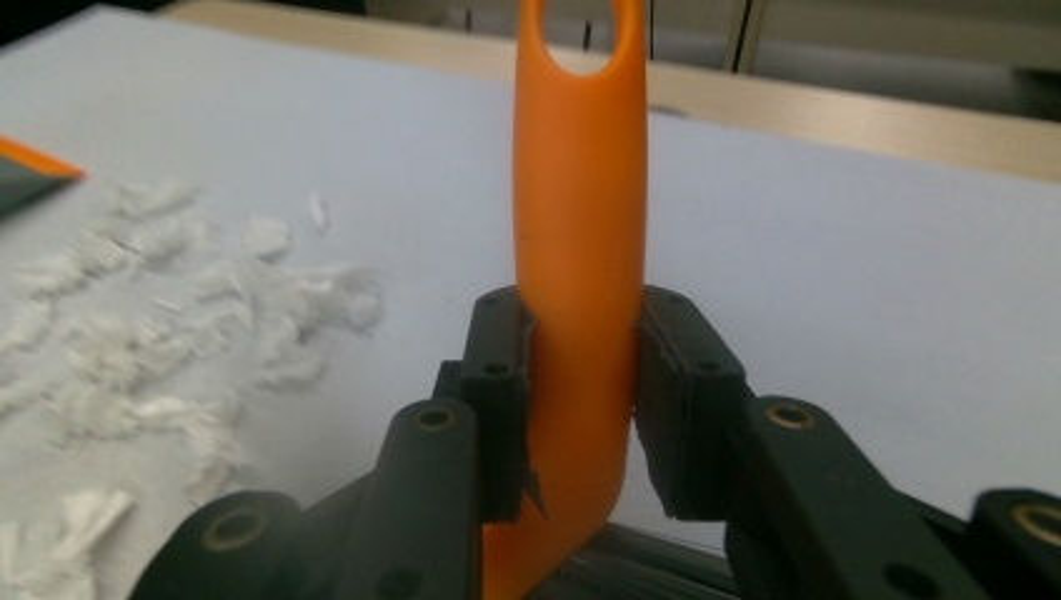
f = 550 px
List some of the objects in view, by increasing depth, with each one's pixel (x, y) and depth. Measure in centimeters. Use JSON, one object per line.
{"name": "orange and grey object", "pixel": [581, 141], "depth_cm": 10.0}
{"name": "crumpled white paper piece", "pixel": [41, 561], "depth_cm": 17.4}
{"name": "crumpled white paper piece", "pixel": [208, 428], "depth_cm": 20.3}
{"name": "crumpled white paper piece", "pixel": [78, 408], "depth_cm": 21.3}
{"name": "crumpled white paper piece", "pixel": [284, 358], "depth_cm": 22.2}
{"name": "crumpled white paper piece", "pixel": [116, 353], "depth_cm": 22.7}
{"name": "crumpled white paper piece", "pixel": [213, 328], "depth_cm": 23.8}
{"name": "crumpled white paper piece", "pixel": [314, 298], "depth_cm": 24.4}
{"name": "crumpled white paper piece", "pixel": [218, 278], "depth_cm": 26.1}
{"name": "crumpled white paper piece", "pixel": [56, 273], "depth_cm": 27.0}
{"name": "crumpled white paper piece", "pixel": [98, 253], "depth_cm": 27.7}
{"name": "crumpled white paper piece", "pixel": [263, 238], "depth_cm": 27.8}
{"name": "crumpled white paper piece", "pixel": [156, 241], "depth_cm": 28.1}
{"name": "crumpled white paper piece", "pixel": [316, 206], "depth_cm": 29.2}
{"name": "crumpled white paper piece", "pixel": [168, 193], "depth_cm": 31.2}

